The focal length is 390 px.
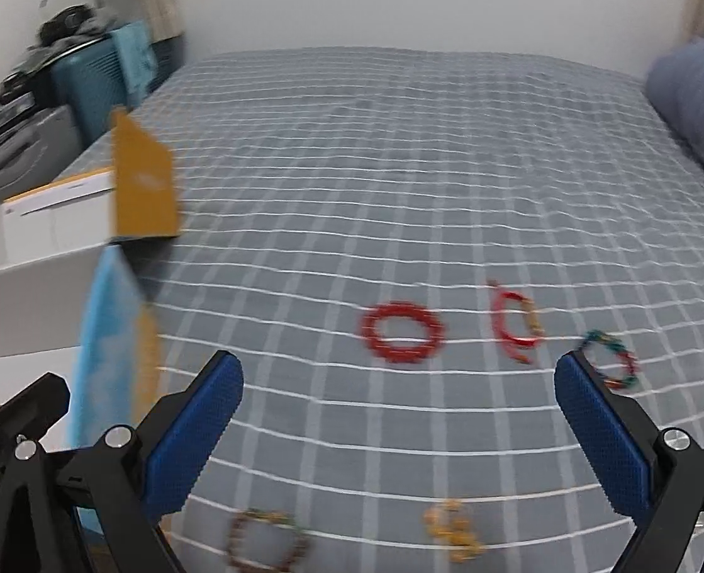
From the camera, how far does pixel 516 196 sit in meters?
0.530

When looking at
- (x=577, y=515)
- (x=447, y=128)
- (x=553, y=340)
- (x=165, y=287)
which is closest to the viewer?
(x=577, y=515)

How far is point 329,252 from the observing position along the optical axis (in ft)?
1.483

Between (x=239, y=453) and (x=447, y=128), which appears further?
(x=447, y=128)

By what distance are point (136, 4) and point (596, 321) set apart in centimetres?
149.9

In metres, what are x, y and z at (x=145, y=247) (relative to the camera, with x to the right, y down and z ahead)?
(-0.292, -0.048, 0.488)

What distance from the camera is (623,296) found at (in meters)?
0.358

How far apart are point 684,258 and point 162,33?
4.705ft

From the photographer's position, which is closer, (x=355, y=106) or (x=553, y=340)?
(x=553, y=340)

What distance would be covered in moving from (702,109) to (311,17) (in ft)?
3.647

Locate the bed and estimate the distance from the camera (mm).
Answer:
(456,192), 542 mm

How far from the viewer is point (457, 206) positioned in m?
0.513

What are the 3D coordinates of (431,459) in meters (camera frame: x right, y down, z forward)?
(0.056, 0.133, 0.269)

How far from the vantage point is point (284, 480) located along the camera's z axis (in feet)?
0.880

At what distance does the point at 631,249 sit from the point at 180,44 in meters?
1.453

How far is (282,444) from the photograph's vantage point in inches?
11.36

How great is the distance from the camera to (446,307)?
1.245ft

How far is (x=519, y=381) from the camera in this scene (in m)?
0.305
